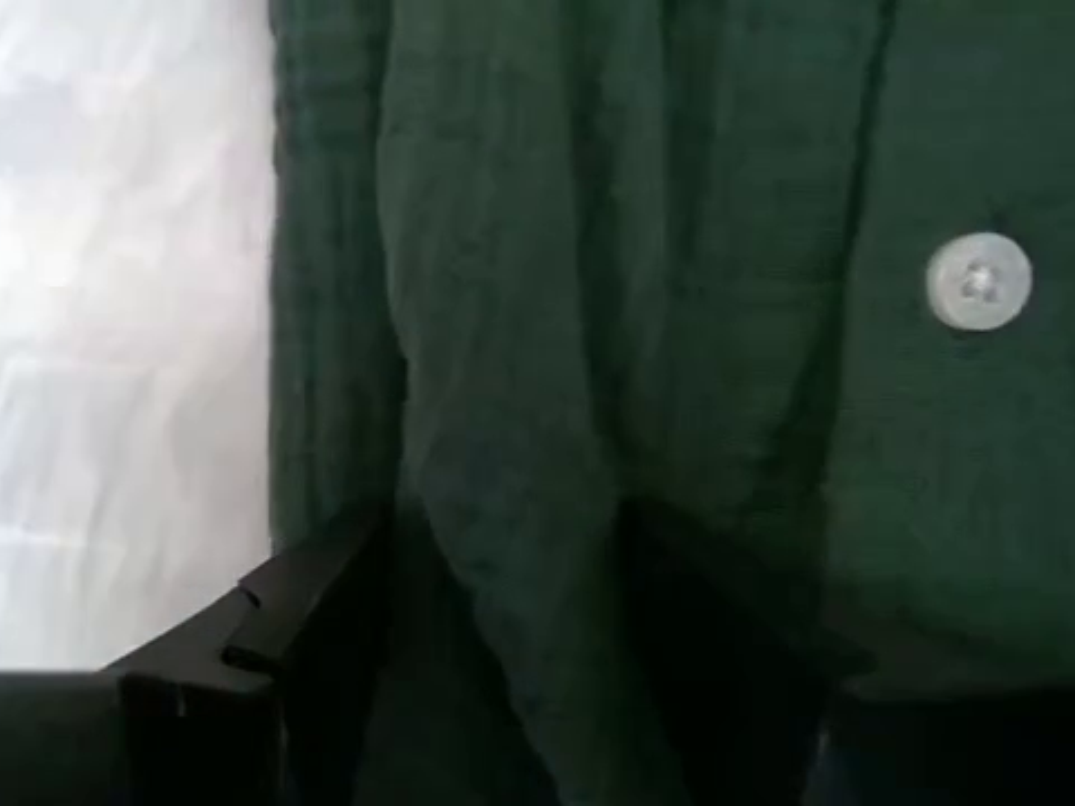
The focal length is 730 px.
Question: What 3D move in camera directions (left/right, up/down, forward/back) takes the white button at (979, 267) to the position of the green garment at (632, 193)? Roughly is fine.
Answer: 5 cm left, 1 cm up and 1 cm forward

Question: Compared with 3 cm, is the white button narrower?
Answer: yes

